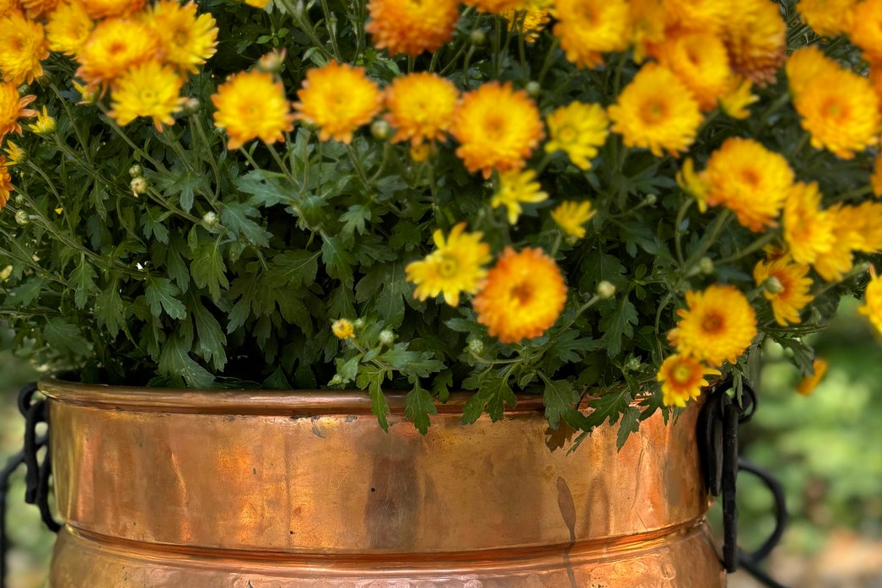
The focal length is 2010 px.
<question>Distance of the iron ring handle on planter located at (724, 455) from the lens?
1) 1141mm 2) 1678mm</question>
<answer>1</answer>
<question>Please tell me the depth of the surface at (691, 100) as seen from the camera.
1) 2971mm 2) 1624mm 3) 887mm</question>
<answer>3</answer>
<question>How far does the camera sit from the yellow mum flower located at (833, 103)?
1) 562mm 2) 887mm</question>
<answer>2</answer>
<question>what depth is the orange mum flower located at (412, 7) at
1) 896mm 2) 1650mm</question>
<answer>1</answer>
<question>Depth reading at the surface at (430, 110)?
1) 1398mm 2) 884mm</question>
<answer>2</answer>
